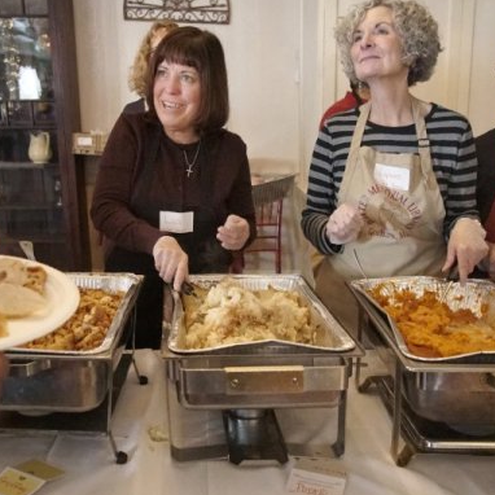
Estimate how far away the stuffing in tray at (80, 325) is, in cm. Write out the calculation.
Edge pixels: (25, 347), (122, 295)
Actual size ≈ 25.0 cm
Size in the image = √((122 - 25)² + (347 - 295)²) = 110 px
Focal length ≈ 560 px
Depth = focal length · actual size / size in the image = 560 · 25.0 / 110 = 127.3 cm
